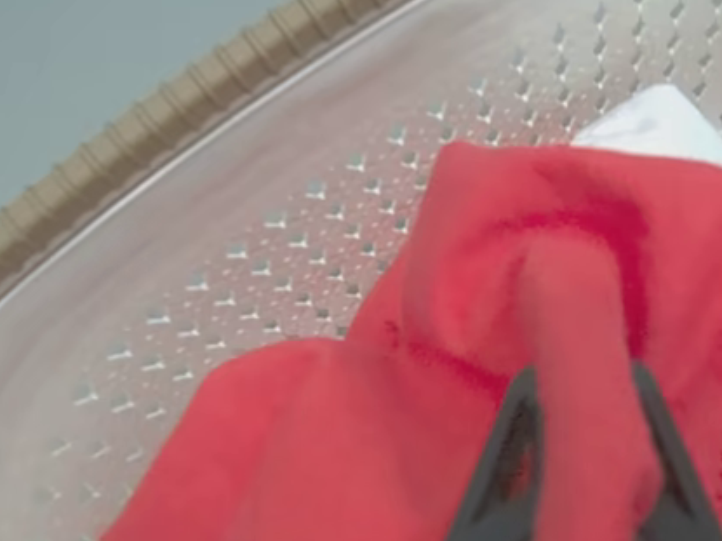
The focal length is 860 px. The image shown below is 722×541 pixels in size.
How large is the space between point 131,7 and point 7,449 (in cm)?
23.0

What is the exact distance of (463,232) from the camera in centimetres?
10.6

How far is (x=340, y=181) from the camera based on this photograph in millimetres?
228

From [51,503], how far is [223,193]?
0.08 m

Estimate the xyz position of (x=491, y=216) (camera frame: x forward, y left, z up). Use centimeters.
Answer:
(10.5, -1.6, 0.7)

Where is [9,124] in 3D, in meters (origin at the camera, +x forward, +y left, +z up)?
(0.390, 0.134, 0.057)

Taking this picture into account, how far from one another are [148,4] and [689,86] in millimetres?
232

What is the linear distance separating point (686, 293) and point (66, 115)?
0.33m

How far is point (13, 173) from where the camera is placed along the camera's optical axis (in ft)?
1.26

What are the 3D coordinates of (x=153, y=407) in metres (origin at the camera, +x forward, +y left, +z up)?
(0.240, 0.051, -0.036)

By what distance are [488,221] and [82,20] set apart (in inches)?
12.79

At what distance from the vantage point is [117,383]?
227 mm

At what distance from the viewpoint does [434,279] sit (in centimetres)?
10.9

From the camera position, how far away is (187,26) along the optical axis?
37.8 centimetres

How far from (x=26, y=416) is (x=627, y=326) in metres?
0.16

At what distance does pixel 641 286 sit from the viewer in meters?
0.10

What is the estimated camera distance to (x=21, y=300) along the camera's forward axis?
0.653 ft

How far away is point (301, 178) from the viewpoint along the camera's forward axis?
22.0 centimetres
